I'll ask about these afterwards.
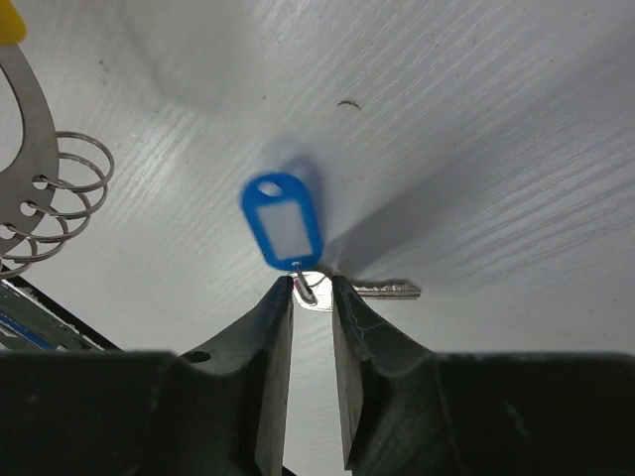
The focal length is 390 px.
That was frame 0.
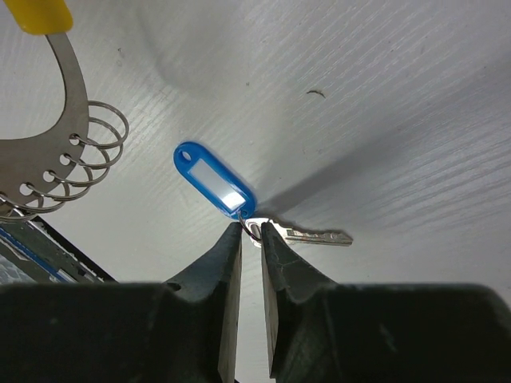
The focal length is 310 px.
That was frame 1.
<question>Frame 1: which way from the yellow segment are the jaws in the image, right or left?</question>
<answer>right</answer>
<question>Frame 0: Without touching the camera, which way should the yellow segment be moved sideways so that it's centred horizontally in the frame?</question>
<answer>right</answer>
